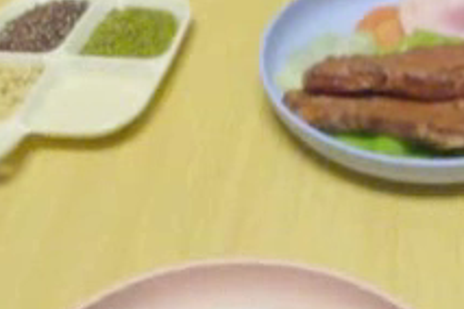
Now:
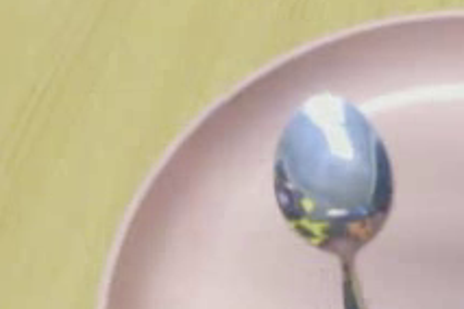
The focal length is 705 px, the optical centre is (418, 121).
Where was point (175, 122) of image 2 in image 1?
out of view
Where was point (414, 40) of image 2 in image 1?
[198, 282]
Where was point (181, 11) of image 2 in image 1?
[30, 245]
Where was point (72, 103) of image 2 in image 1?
out of view
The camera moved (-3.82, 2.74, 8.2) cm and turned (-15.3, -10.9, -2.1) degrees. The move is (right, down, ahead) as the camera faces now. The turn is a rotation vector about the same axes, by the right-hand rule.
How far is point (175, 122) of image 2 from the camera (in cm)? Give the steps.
Match in image 1: out of view, so can't triangulate
Depth by eye ~ 23.9 cm
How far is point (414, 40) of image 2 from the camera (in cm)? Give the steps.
Match in image 1: (198, 282)
Lens distortion: too large to triangulate
Depth by eye ~ 23.1 cm
